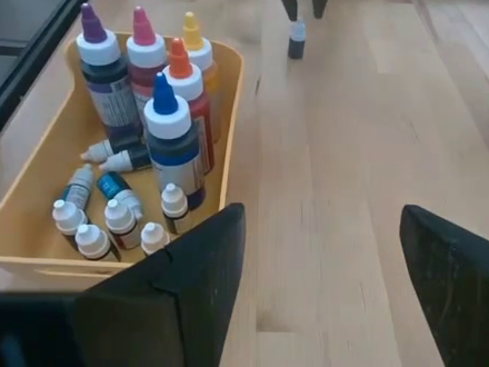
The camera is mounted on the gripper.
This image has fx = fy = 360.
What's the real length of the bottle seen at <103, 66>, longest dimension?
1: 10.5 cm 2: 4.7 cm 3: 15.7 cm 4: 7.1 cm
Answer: 1
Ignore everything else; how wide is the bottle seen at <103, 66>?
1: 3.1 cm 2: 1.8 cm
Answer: 1
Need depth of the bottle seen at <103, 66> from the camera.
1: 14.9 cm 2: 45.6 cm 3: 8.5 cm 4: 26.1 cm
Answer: 4
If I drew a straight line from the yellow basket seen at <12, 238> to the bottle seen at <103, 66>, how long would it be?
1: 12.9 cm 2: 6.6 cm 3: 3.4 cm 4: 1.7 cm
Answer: 1
